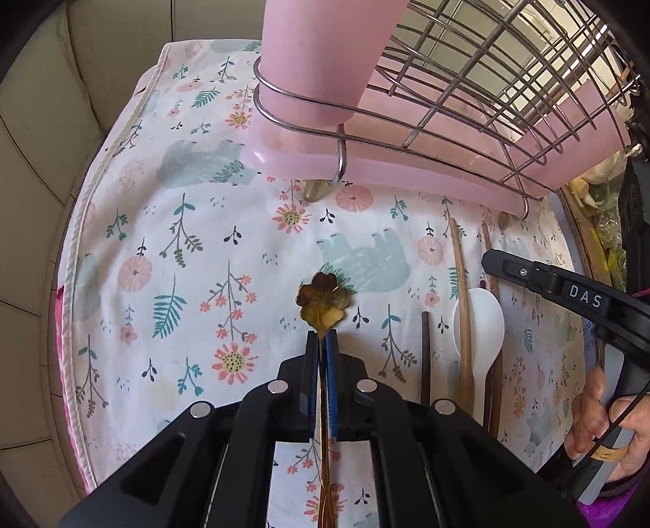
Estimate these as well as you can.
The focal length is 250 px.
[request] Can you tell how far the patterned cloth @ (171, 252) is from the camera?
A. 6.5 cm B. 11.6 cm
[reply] B
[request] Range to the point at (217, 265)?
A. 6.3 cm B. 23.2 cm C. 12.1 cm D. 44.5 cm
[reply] C
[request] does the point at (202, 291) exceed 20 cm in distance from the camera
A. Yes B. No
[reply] B
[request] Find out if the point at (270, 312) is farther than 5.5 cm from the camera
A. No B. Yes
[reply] B
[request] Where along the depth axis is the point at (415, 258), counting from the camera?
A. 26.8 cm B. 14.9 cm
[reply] B
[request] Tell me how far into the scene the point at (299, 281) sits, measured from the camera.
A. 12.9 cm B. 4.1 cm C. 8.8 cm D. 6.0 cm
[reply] A
